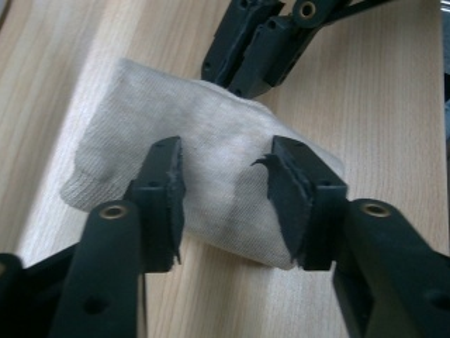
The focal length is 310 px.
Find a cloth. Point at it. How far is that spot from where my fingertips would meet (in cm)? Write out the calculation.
Where the fingertips would meet: at (218, 155), depth ≈ 10.8 cm
Cloth: at (156, 107), depth ≈ 9.2 cm
Ahead = object depth − fingertip depth = 9.2 − 10.8 = -1.6 cm
Right of the fingertips ≈ -1.9 cm
Down from the fingertips ≈ -1.4 cm
Total distance = √(ahead² + right² + down²) = √((-1.6)² + (-1.9)² + (-1.4)²) = 2.9 cm
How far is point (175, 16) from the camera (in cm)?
15.6
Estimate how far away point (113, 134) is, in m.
0.094
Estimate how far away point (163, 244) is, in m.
0.076
